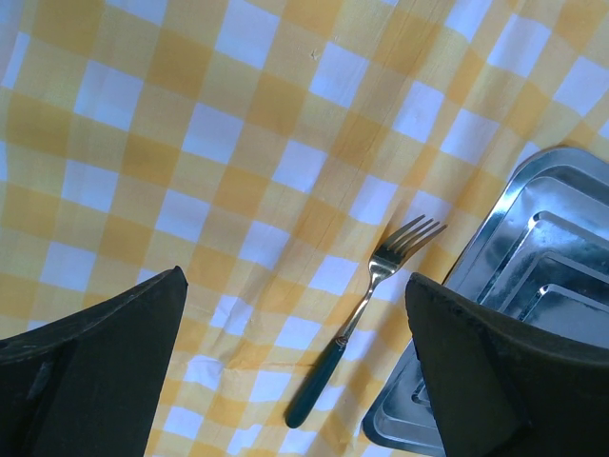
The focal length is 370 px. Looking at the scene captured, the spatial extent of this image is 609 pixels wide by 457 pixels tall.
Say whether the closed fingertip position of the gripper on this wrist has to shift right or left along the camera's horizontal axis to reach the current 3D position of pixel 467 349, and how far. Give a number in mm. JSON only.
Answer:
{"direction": "right", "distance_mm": 45}

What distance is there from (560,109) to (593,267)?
124 mm

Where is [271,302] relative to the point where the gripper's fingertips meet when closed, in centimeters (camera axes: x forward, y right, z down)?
(8.9, -1.5, 2.6)

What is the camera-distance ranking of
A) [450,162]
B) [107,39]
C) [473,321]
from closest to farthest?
[473,321] → [107,39] → [450,162]

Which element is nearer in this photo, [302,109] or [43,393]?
[43,393]

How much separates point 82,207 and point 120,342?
0.435 ft

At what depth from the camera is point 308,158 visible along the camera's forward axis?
20.8cm

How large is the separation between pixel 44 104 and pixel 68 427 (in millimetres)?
165

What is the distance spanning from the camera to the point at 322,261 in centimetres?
23.0

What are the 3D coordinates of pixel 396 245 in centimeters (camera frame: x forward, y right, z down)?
(23.4, 6.2, 0.9)

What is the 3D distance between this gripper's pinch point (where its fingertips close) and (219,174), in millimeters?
85

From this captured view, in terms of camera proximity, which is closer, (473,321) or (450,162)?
(473,321)

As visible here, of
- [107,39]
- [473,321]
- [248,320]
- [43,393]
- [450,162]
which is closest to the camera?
[43,393]

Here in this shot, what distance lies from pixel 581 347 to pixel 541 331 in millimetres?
12

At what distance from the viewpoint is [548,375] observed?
6.3cm

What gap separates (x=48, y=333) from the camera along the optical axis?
0.08 metres

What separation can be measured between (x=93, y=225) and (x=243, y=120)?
101 millimetres

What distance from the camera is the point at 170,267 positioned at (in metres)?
0.22

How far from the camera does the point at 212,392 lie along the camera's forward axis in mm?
262

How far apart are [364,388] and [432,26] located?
0.24 meters

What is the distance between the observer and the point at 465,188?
0.747ft

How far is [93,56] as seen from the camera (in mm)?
175

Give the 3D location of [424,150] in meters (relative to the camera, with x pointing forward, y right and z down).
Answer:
(0.213, 0.073, -0.046)

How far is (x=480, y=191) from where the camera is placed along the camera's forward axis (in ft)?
0.75

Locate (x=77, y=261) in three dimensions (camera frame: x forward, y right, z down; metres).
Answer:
(0.212, -0.126, 0.017)

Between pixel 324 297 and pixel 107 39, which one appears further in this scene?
pixel 324 297

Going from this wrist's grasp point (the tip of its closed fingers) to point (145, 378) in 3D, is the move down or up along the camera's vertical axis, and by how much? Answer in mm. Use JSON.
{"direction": "down", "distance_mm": 26}
